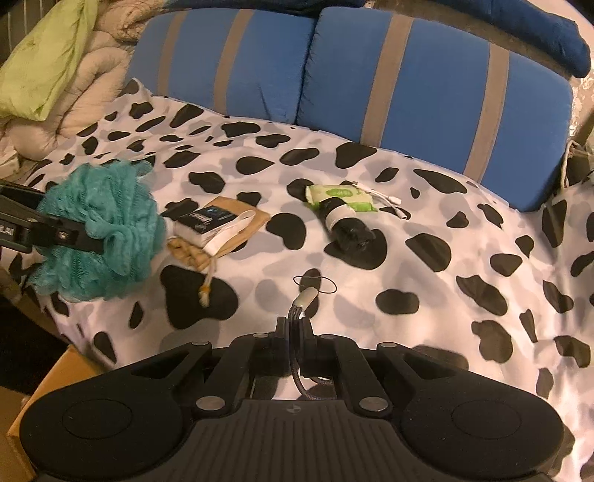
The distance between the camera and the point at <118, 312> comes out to 27.5 cm.
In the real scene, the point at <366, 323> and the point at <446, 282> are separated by 12.4 cm, point to point.
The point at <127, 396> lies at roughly 5.3 cm from the camera.
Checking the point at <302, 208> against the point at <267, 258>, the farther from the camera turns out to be the point at <302, 208>.
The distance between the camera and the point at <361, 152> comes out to 52.1 cm.
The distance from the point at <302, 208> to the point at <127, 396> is 37.8 cm.
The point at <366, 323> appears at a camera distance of 27.9 cm.
